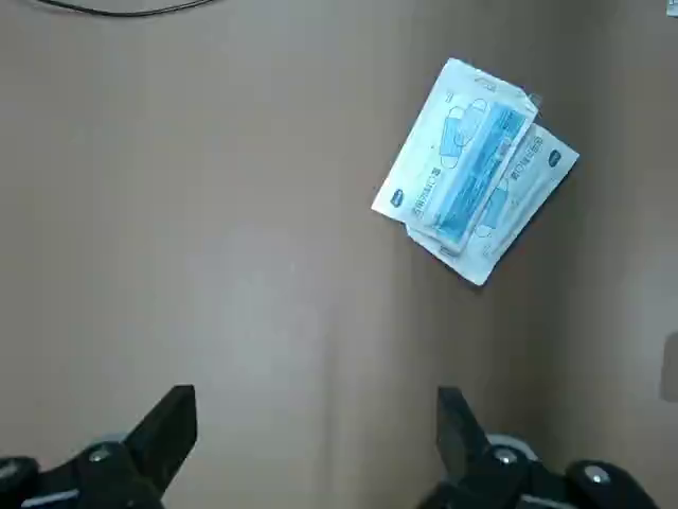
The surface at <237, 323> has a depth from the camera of 64 cm.
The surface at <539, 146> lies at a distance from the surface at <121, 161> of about 62 cm.
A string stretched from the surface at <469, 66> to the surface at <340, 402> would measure 54 cm.
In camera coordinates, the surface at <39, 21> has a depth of 60 cm.
